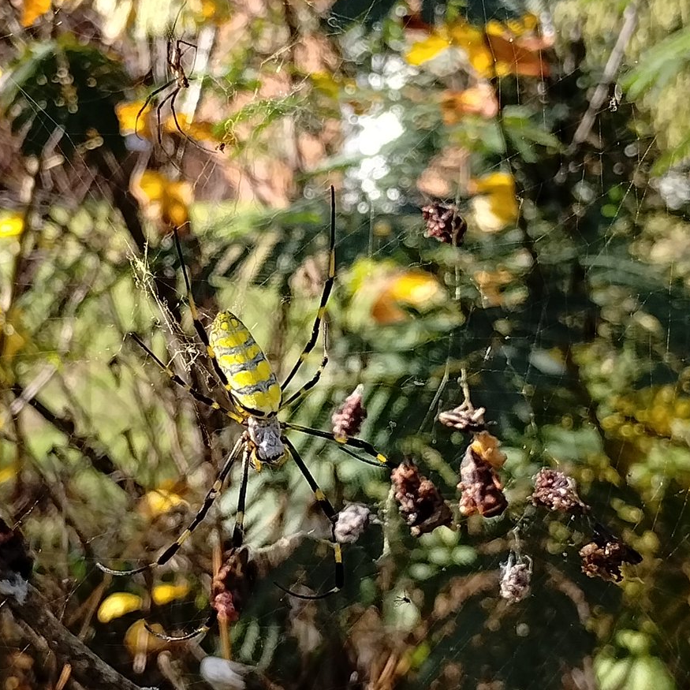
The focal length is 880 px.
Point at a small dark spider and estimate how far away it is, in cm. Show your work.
Position in the image: (177, 88)
Edge pixels: (158, 138), (177, 39)
Apparent span = √((177 − 158)² + (138 − 39)²) = 101 px
True span ≈ 1.6 cm
Distance = focal length × true span ÷ apparent span = 880 × 1.6 ÷ 101 = 13.9 cm
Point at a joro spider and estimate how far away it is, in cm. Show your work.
Position in the image: (257, 419)
Edge pixels: (200, 634), (333, 188)
Apparent span = √((333 − 200)² + (634 − 188)²) = 465 px
True span ≈ 7.5 cm
Distance = focal length × true span ÷ apparent span = 880 × 7.5 ÷ 465 = 14.2 cm
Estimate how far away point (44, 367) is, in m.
0.157
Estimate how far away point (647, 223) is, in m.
0.126
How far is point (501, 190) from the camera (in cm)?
12.8
